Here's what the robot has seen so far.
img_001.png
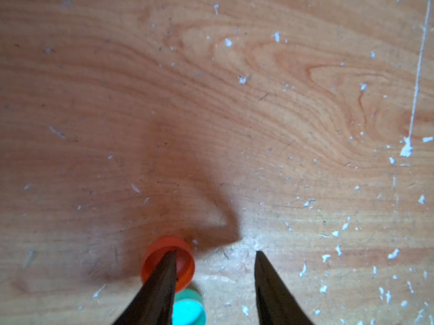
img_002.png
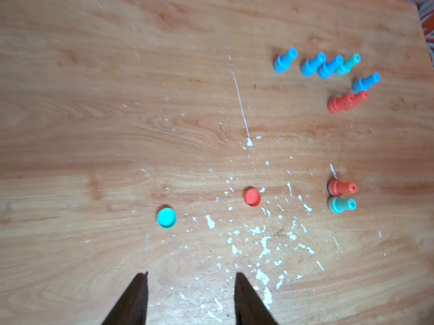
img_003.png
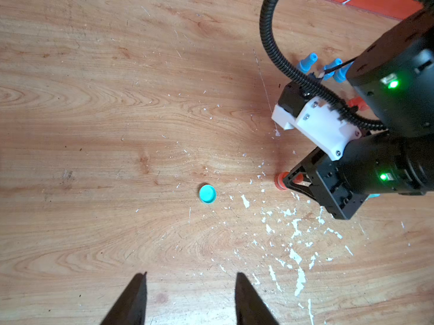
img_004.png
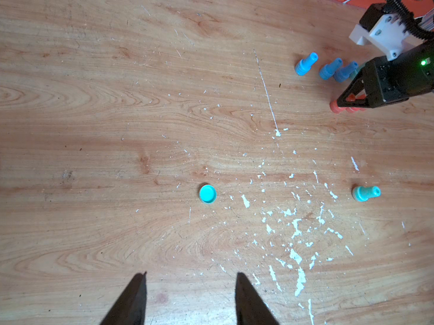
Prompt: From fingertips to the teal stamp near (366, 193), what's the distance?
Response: About 40.3 cm

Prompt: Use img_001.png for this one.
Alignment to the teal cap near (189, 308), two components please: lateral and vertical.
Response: Left 1.3 cm / down 2.5 cm

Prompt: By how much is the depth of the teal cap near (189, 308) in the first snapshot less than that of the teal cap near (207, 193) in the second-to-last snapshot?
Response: 19.8 cm

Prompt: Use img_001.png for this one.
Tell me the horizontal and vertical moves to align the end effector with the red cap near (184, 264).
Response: Left 1.5 cm / down 0.3 cm

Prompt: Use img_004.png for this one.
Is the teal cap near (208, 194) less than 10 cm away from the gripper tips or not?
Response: No

